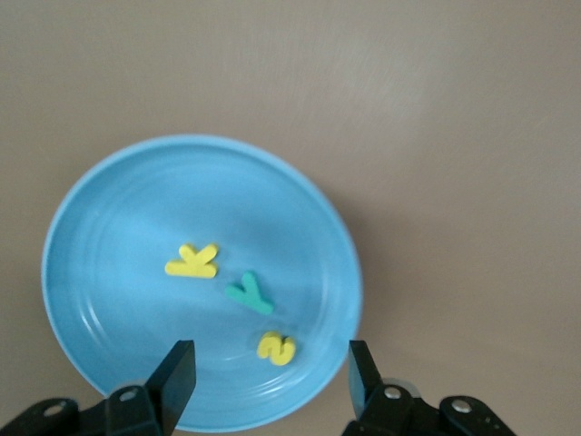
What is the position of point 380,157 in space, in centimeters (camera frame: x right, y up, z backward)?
(5.5, 4.1, -22.3)

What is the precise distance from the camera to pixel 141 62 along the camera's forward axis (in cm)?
21.1

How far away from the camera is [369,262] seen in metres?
0.239

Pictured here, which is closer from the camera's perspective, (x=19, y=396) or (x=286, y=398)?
(x=286, y=398)

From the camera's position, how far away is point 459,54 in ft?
0.682

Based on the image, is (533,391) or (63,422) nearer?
(63,422)

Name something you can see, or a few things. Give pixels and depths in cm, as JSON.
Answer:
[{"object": "blue plate", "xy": [109, 227], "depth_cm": 22.6}]

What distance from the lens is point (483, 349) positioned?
254mm

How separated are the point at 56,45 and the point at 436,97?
23.1 centimetres

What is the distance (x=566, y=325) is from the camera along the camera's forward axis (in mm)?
249

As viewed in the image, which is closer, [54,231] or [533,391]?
[54,231]

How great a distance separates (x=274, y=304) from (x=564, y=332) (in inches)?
8.20

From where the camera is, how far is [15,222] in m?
0.236

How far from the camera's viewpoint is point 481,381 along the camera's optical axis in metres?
0.260

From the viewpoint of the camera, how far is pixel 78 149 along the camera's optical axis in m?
0.224

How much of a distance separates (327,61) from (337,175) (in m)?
0.069

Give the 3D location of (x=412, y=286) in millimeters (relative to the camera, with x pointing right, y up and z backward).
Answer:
(83, -45, -243)

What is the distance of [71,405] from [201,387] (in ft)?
0.530
